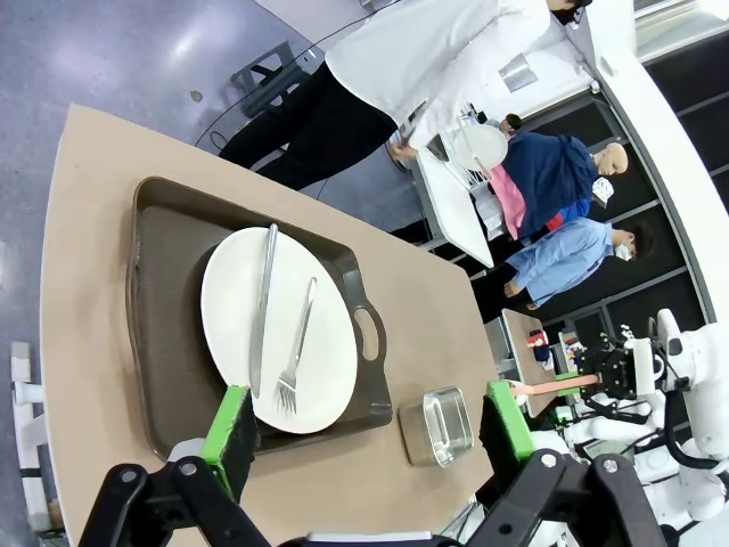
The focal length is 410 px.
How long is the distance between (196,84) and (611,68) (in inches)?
173.75

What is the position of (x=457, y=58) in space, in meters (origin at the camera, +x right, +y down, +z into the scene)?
(0.229, -0.542, 0.899)

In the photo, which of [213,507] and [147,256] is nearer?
[213,507]

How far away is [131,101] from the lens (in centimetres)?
139.6

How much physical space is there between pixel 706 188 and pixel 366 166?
3593 millimetres

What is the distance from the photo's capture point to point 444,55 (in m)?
0.918

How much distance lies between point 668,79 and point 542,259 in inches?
148.90

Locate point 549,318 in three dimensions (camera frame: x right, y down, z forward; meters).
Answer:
(2.084, 0.433, 4.319)

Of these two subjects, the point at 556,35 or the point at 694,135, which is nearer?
the point at 694,135

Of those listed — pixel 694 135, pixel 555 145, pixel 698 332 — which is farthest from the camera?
pixel 694 135

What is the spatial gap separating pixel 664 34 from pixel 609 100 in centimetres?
126.7

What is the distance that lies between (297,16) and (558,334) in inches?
159.40

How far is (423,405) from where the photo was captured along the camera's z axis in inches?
24.62

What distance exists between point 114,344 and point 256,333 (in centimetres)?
16.4

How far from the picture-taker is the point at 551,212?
78.18 inches

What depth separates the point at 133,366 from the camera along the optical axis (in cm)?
32.8

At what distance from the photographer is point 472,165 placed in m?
1.804

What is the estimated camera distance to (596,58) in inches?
146.58

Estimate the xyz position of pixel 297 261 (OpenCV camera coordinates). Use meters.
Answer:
(-0.089, -0.025, 0.555)

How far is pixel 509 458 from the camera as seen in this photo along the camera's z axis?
10.2cm

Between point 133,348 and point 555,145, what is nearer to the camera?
point 133,348

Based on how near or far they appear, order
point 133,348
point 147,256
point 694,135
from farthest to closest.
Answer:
point 694,135, point 147,256, point 133,348

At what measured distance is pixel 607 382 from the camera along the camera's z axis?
1.798 feet
